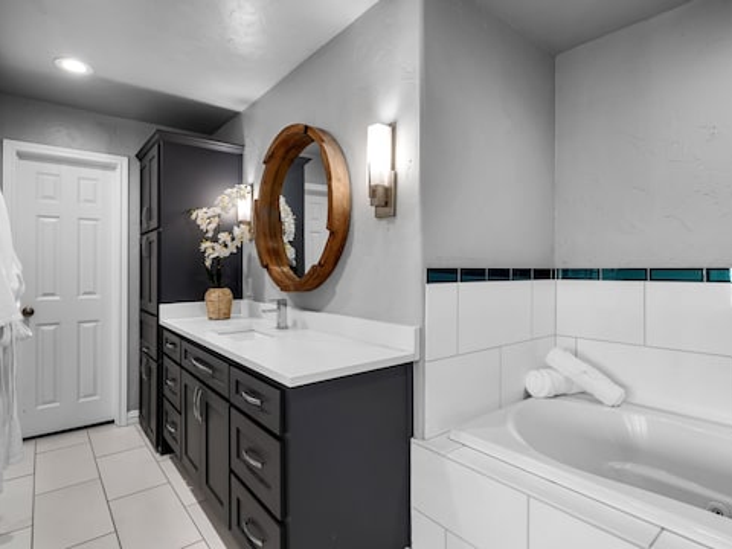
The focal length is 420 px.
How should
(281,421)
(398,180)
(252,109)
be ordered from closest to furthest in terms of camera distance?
1. (281,421)
2. (398,180)
3. (252,109)

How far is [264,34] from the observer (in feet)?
6.70

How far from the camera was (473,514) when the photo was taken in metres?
1.47

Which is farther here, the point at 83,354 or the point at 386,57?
the point at 83,354

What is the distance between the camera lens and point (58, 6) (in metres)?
1.82

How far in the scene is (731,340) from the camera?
175 cm

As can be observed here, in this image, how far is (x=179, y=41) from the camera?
82.8 inches

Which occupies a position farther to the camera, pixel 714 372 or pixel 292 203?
pixel 292 203

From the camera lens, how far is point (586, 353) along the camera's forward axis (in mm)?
2179

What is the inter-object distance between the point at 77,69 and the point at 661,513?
131 inches

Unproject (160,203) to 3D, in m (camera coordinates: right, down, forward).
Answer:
(-1.32, -0.45, 2.64)

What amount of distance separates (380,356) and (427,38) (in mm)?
1261

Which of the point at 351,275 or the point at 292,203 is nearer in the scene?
the point at 351,275

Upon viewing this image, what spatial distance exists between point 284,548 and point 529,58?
2408mm

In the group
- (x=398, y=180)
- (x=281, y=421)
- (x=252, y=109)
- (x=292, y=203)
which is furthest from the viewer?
(x=252, y=109)

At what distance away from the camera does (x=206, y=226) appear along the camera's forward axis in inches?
104

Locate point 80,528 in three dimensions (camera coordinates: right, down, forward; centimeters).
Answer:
(-132, 117, 188)

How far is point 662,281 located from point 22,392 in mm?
3914

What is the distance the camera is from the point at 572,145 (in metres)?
2.25

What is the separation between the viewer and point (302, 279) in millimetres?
2181

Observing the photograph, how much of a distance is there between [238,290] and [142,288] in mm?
743

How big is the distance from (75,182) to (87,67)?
3.19 ft

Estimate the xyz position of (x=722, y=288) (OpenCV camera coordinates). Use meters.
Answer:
(1.46, 0.06, 1.77)
